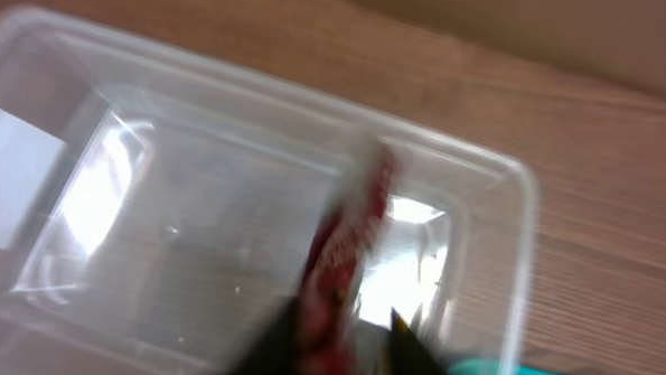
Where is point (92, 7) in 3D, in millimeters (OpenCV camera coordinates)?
(-216, -162, 328)

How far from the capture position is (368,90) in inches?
12.52

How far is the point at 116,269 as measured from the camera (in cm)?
27.2

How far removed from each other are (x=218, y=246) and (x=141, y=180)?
82 millimetres

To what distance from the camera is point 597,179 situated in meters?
0.307

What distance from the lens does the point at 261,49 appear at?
12.75 inches

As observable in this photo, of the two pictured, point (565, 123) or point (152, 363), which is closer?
point (152, 363)

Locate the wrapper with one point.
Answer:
[344,252]

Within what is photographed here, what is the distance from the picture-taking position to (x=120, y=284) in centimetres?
26.9

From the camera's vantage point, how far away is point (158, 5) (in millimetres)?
331

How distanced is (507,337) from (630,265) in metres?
0.198

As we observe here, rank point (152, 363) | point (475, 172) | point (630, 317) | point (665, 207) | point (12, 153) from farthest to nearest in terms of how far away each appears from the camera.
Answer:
point (665, 207) → point (630, 317) → point (152, 363) → point (12, 153) → point (475, 172)

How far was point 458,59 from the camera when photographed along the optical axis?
1.080 feet

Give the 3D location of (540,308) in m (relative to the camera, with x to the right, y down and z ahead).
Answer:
(0.162, 0.095, 0.279)

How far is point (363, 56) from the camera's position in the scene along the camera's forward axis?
32.5 centimetres

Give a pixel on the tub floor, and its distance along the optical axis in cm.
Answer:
(186, 208), 28.6 cm

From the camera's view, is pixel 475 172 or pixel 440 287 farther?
pixel 440 287

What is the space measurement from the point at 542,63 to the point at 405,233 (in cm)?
21.0

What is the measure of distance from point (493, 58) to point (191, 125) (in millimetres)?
275
